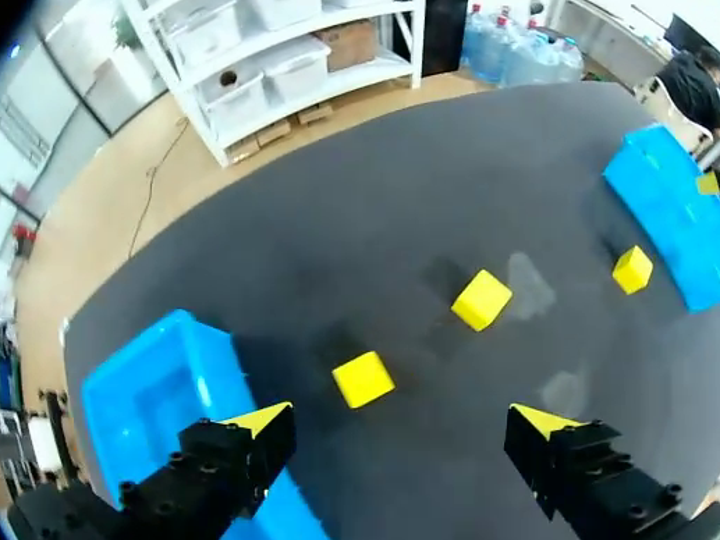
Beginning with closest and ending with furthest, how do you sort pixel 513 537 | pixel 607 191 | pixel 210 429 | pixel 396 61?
pixel 210 429
pixel 513 537
pixel 607 191
pixel 396 61

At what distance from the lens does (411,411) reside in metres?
0.200

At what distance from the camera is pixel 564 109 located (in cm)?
31.9

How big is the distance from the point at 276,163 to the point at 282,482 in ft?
1.014

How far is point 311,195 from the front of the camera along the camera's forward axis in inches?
11.20

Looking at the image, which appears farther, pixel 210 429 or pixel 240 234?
pixel 240 234

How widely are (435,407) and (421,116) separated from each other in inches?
12.44

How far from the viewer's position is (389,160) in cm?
29.2

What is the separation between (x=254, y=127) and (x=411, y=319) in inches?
53.49

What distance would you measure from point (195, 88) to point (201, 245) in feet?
4.000

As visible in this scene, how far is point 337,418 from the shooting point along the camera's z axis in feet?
0.670

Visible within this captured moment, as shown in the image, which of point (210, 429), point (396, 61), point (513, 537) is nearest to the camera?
point (210, 429)

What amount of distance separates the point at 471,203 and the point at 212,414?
0.895ft

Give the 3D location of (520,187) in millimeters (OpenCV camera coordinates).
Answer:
(163, -91, 265)

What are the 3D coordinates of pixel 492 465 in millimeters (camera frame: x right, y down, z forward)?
(99, 152, 174)

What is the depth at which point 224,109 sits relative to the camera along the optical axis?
109.3cm

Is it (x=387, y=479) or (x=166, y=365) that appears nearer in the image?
(x=387, y=479)

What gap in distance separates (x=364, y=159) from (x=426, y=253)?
0.416 feet

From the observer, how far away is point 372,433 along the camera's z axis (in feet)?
0.645

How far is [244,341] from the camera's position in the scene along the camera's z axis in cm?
23.6

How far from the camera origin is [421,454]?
0.186 meters

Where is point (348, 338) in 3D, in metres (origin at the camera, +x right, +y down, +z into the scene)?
(-0.009, 0.054, 0.227)

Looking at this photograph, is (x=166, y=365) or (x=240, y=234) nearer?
(x=166, y=365)
